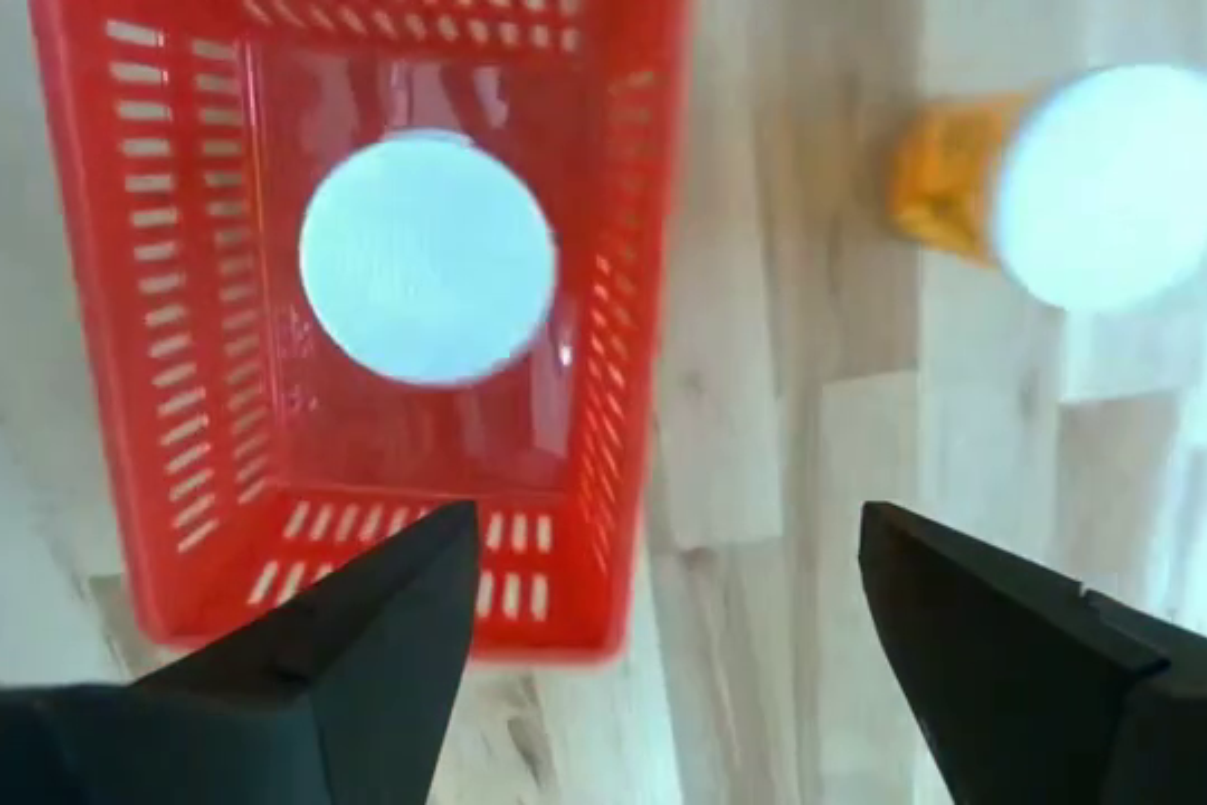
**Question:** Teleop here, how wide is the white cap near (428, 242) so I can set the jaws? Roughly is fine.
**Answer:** ~4 cm

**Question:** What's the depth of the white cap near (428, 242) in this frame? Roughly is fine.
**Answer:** ~12 cm

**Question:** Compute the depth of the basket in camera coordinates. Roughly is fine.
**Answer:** ~21 cm

